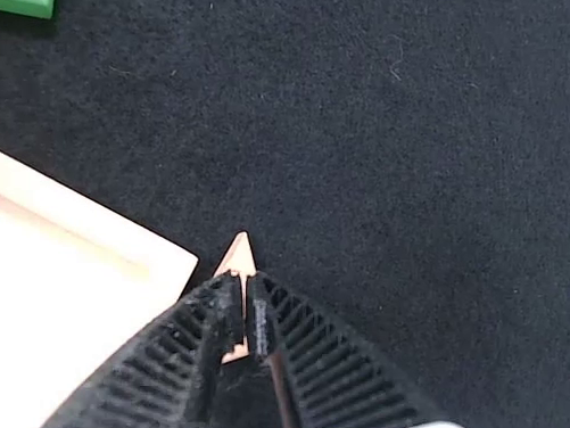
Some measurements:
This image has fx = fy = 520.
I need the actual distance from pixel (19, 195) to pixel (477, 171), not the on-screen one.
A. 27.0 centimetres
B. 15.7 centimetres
B
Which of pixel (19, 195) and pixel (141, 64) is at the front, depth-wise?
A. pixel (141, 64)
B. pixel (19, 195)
B
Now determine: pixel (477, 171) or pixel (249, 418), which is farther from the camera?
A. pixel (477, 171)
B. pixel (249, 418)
A
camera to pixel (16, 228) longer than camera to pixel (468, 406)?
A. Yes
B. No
B
